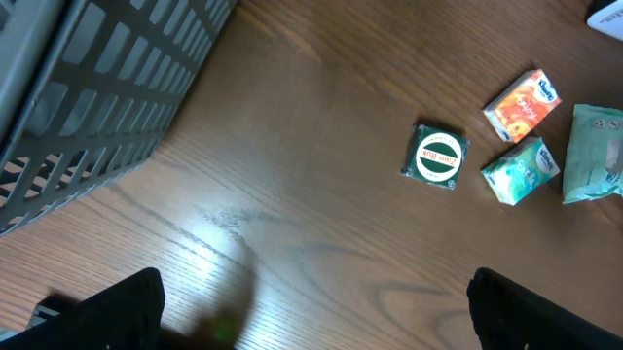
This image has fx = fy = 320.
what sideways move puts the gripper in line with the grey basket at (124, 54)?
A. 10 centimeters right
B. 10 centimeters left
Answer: B
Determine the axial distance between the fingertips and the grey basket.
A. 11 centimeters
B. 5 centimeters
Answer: A
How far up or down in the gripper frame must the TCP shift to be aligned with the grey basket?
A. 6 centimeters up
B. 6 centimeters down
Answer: A
